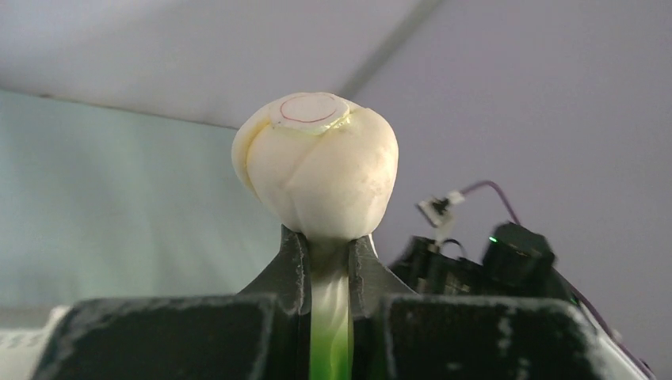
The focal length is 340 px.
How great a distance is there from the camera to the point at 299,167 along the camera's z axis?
11.4 centimetres

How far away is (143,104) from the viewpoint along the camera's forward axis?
70.9 centimetres

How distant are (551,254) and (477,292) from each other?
3.71 inches

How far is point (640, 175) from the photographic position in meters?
0.656

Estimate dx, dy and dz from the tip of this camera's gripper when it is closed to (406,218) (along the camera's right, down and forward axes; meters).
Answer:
(0.192, 0.060, 0.802)

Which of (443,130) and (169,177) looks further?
(443,130)

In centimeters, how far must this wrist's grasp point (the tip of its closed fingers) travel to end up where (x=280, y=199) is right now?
3.7

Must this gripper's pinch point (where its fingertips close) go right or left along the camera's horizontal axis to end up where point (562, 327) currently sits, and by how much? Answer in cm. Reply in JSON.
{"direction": "right", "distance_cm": 2.3}

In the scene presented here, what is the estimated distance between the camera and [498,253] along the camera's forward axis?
0.395 m

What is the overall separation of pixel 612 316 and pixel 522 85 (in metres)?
0.526

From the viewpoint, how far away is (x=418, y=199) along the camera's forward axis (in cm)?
93.3

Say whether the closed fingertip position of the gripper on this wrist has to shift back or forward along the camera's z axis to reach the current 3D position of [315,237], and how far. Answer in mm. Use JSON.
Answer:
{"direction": "back", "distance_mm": 29}

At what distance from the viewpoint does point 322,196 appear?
113mm

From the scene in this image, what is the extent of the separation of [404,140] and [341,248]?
0.872 meters

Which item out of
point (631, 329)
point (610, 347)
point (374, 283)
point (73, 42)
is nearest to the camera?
point (374, 283)

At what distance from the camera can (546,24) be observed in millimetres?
749

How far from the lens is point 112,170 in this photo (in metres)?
0.575

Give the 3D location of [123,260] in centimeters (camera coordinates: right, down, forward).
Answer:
(-31.8, 10.3, 49.9)

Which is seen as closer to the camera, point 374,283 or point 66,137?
point 374,283

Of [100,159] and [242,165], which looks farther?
[100,159]

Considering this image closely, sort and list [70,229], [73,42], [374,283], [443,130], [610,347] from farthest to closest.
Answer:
[443,130], [73,42], [70,229], [610,347], [374,283]

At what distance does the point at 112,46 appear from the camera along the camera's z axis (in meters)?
0.583

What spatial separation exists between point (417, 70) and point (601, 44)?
1.321ft

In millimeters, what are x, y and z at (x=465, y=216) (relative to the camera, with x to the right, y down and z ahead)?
(319, 66, 855)

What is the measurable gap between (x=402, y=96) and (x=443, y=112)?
0.432 feet

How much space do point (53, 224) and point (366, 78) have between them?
82.1cm

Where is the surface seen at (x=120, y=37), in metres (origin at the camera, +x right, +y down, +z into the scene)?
(-0.373, -0.262, 0.578)
